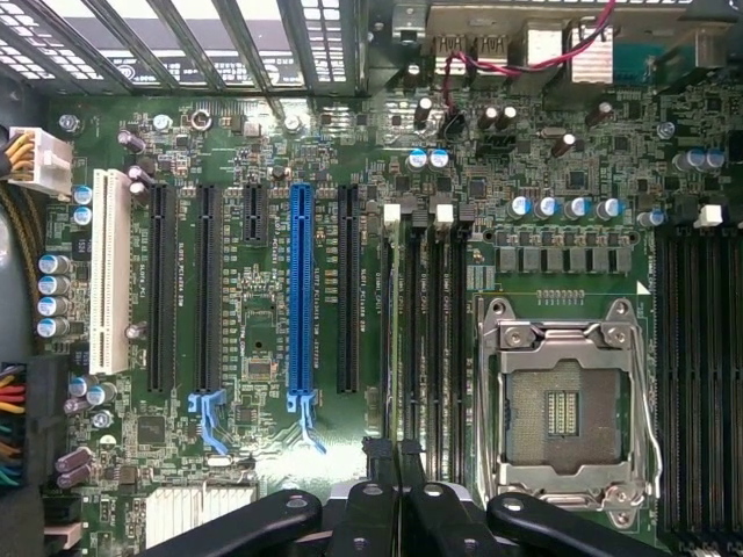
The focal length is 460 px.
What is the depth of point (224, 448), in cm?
19.3
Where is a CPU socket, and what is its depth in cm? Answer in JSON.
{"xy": [574, 438], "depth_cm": 20.5}
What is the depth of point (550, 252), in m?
0.207
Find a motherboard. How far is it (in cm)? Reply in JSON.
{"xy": [326, 279], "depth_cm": 20.7}
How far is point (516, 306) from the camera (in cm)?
20.8
